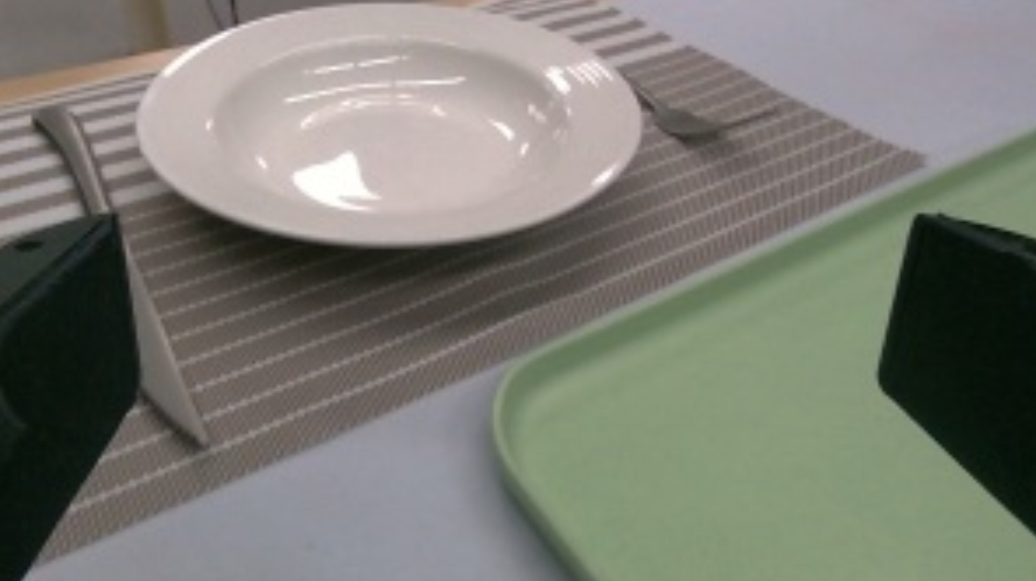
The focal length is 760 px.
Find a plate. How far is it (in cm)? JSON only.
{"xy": [386, 113], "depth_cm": 36.9}
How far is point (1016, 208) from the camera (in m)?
0.321
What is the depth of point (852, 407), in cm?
23.4
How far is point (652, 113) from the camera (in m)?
0.389
